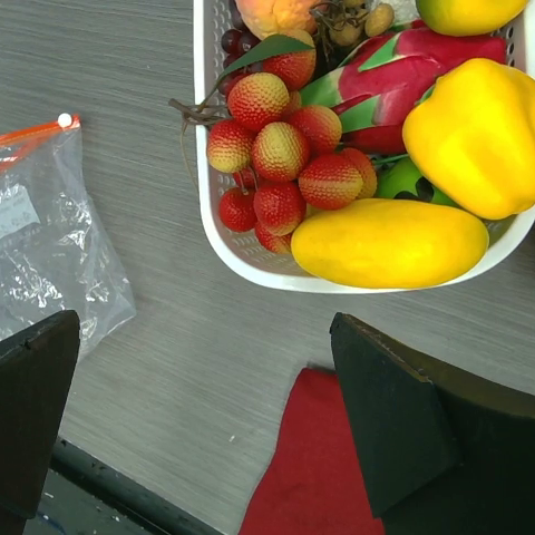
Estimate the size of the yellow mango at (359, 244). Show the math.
True span: about 12.0 cm
Endpoints: (291, 244), (488, 244)
Span in the image = 488 - 291 = 197 px
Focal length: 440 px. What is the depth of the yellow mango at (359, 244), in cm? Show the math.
Distance = focal length * true span / span in the image = 440 * 12.0 / 197 = 26.8 cm
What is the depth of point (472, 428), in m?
0.07
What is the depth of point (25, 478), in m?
0.11
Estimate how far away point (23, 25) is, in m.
0.54
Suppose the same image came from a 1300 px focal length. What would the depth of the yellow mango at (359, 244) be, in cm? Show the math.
Distance = focal length * true span / span in the image = 1300 * 12.0 / 197 = 79.2 cm
